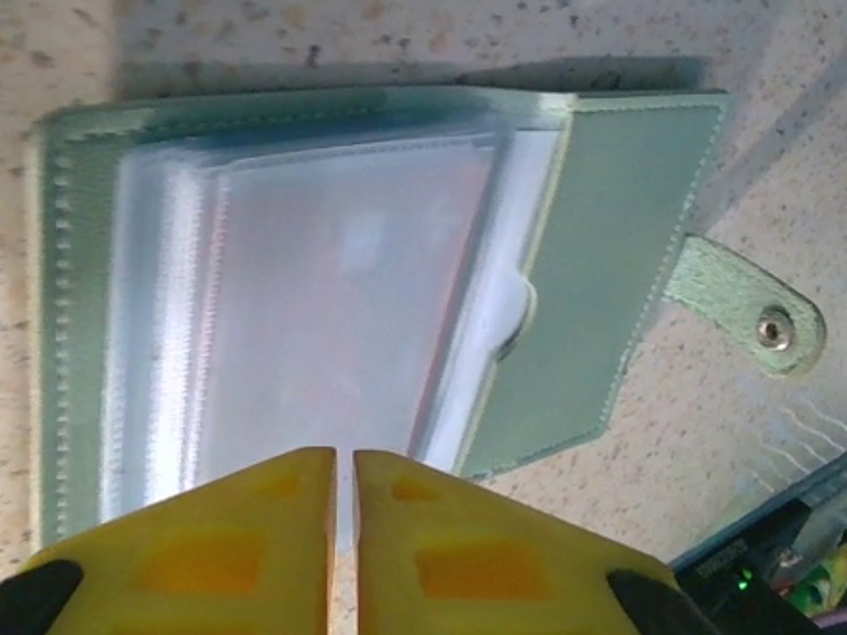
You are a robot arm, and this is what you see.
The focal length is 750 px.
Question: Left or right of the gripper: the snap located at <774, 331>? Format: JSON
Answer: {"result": "right"}

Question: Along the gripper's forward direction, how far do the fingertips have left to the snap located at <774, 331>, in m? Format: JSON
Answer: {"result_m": 0.083}

